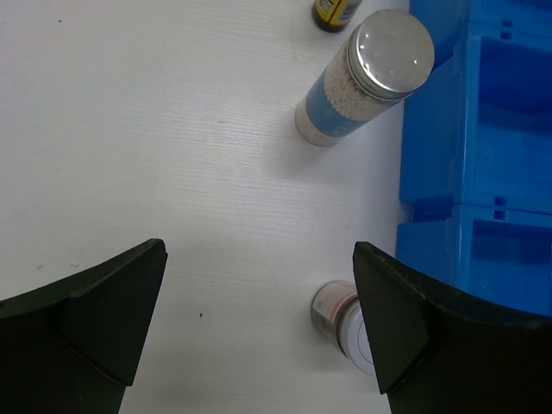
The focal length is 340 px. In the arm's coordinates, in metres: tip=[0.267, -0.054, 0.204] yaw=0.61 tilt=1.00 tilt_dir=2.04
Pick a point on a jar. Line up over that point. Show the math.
Jar: pixel (385, 59)
Spot straight below the gripper: (224, 245)
Gap right in the image: about 0.090 m
Gap up in the image: about 0.120 m
Image right, in the arm's axes = (cos(yaw), sin(yaw)) = (cos(0.61), sin(0.61)) = (0.820, 0.573)
Image up, in the arm's axes = (-sin(yaw), cos(yaw)) = (-0.573, 0.820)
Move = gap right * image right + gap up * image up = 0.090 * (0.820, 0.573) + 0.120 * (-0.573, 0.820) = (0.005, 0.150) m
Goal = tip + move = (0.267, -0.054) + (0.005, 0.150) = (0.272, 0.096) m
Length of the move = sqrt(0.005^2 + 0.150^2) = 0.150 m
Already lined up (within 0.02 m)? 0.150 >= 0.02, so no
